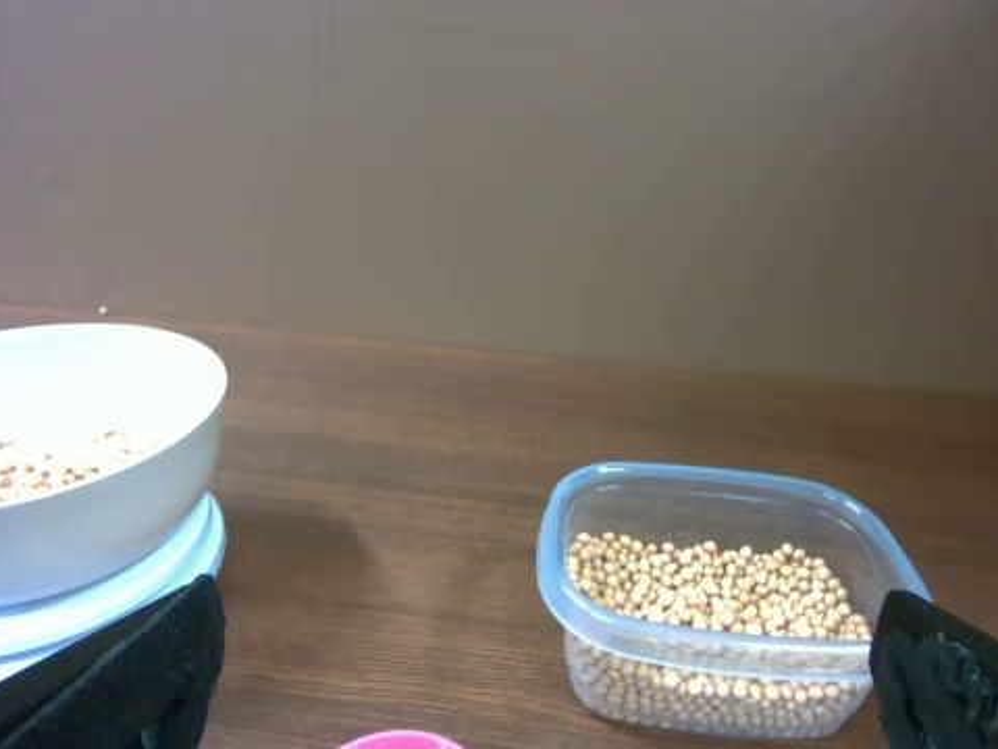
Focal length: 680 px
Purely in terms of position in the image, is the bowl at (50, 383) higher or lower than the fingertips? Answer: In the image, the bowl at (50, 383) appears higher than the fingertips.
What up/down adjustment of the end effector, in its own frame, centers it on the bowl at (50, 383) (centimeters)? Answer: It's 8.2 cm down.
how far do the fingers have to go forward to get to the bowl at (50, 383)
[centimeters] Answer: It's 24.8 cm.
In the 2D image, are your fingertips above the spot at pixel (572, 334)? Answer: No.
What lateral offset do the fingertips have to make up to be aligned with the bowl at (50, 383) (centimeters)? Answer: I'd say 26.8 cm to the left.
